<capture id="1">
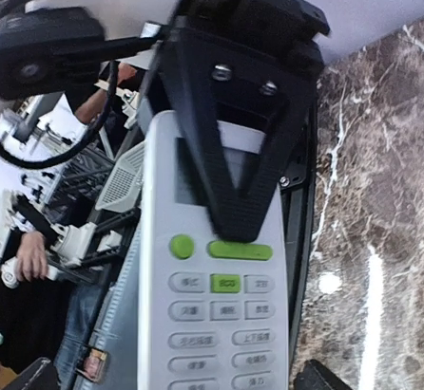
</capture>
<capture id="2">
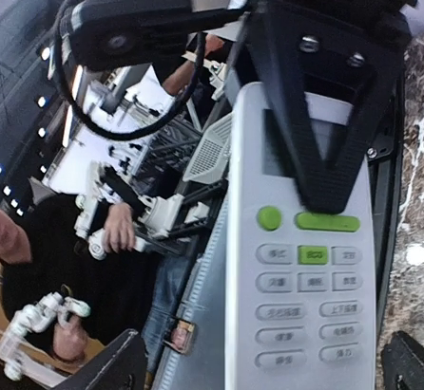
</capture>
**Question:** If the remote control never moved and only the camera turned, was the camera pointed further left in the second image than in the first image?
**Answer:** yes

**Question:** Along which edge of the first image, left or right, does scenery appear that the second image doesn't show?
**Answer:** right

